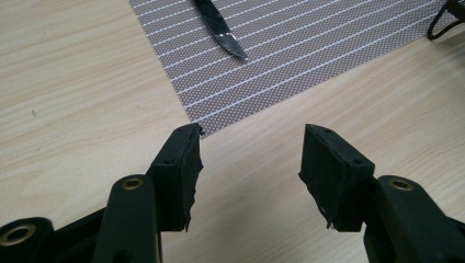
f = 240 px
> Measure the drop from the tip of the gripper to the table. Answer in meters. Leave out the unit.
0.028
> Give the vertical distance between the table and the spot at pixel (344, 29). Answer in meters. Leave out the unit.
0.000
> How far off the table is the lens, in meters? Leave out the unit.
0.134
